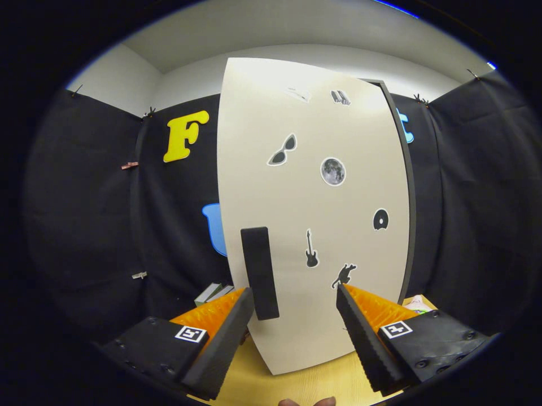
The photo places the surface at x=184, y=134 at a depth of 75.9 cm.
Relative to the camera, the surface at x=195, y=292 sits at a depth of 73.3 cm.
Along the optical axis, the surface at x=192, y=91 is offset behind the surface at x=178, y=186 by 16.2 cm.
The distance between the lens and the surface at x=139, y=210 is 73.9 cm.
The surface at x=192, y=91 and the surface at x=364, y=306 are 136.9 cm apart.
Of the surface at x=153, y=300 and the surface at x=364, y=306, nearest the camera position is the surface at x=364, y=306.
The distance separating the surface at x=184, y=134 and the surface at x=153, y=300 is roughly 100.7 cm.
